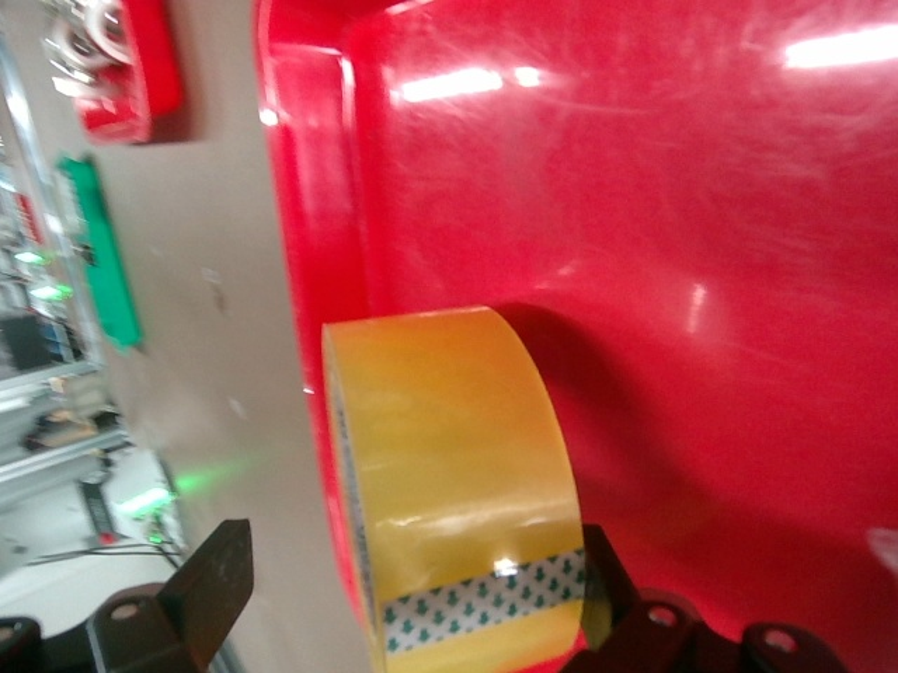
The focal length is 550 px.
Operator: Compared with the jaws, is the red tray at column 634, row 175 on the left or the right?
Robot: right
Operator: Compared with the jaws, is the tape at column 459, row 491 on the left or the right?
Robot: right
